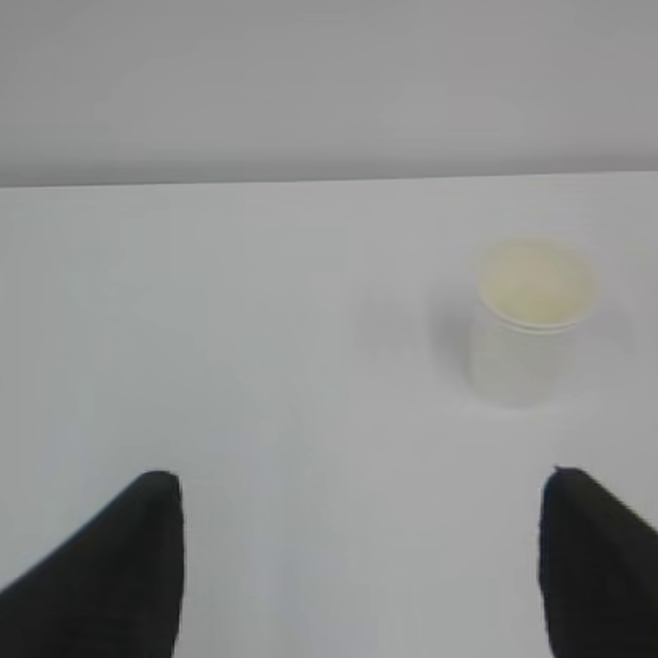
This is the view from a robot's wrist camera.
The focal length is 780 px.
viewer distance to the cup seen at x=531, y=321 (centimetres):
44.1
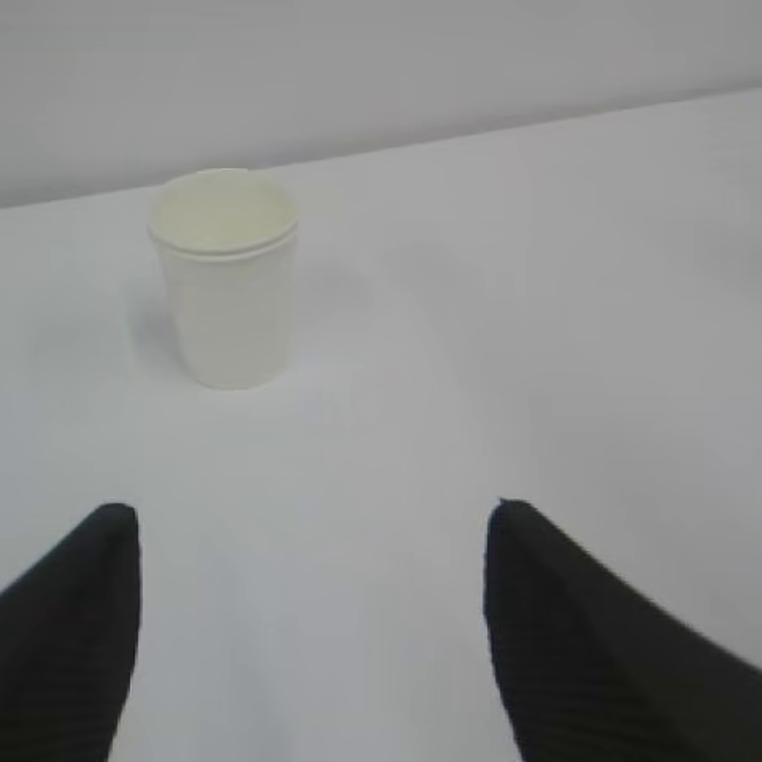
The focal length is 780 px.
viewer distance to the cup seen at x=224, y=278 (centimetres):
32.6
